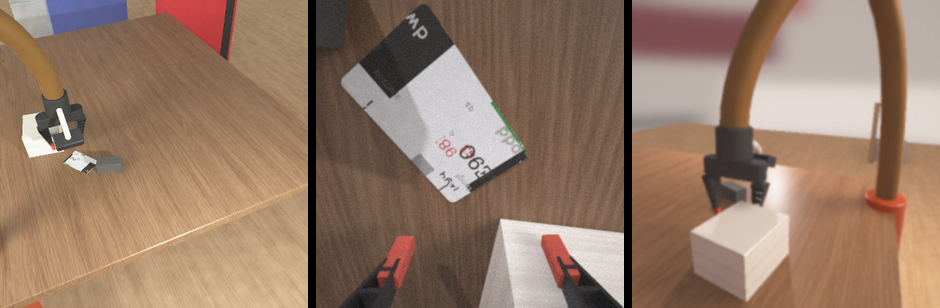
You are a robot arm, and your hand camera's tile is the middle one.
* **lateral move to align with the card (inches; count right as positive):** -0.8
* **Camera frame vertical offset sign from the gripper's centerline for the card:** up
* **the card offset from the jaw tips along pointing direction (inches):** 0.6
